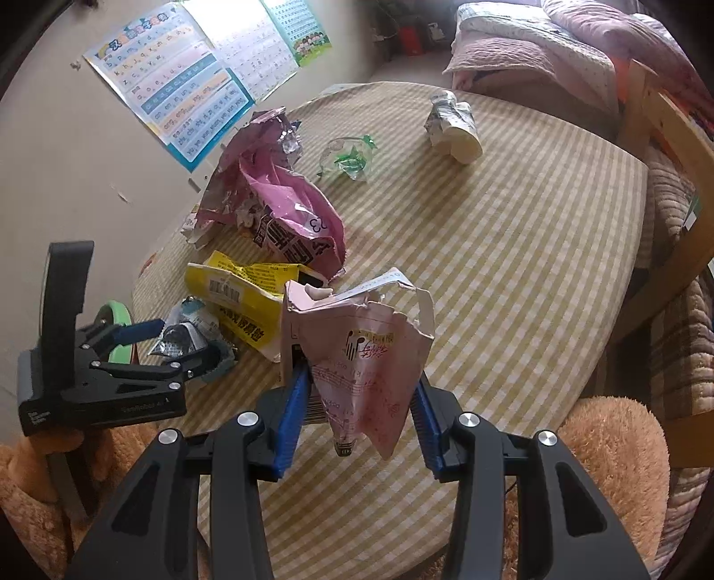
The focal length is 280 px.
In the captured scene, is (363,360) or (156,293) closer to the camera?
(363,360)

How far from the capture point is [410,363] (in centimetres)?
9.7

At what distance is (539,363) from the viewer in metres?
0.123

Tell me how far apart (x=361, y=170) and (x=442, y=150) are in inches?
3.20

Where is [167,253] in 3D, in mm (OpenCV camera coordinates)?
(-287, -72, 337)

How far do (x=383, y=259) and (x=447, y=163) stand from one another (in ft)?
0.372

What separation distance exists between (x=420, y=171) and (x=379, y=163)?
4.6 cm

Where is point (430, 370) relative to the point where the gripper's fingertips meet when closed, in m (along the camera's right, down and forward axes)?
(0.040, 0.003, 0.017)

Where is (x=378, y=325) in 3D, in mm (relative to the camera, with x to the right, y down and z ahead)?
(8, 9, 100)

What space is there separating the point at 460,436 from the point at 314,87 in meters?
1.466

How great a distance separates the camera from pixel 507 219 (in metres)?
0.168

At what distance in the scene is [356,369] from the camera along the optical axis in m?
0.103

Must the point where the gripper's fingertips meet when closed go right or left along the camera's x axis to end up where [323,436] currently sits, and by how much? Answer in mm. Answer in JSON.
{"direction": "left", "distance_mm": 22}

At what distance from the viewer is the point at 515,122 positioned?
210 millimetres

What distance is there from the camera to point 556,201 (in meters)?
0.158

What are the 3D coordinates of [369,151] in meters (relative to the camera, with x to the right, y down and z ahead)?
(0.012, -0.152, 0.251)

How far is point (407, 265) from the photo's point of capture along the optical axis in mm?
182

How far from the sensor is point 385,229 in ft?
0.664

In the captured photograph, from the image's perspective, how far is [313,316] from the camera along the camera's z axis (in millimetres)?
102

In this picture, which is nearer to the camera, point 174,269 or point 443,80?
point 174,269

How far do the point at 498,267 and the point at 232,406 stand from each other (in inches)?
8.37

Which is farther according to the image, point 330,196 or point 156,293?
point 156,293

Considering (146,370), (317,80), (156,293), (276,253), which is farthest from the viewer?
(317,80)

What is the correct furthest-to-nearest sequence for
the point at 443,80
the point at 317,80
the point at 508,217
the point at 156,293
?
the point at 443,80 → the point at 317,80 → the point at 156,293 → the point at 508,217

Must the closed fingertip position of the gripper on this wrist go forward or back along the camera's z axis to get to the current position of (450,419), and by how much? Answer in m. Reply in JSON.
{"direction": "back", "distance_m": 0.051}

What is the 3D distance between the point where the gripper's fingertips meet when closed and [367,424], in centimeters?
2.5

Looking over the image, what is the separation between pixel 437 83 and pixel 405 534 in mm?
1814
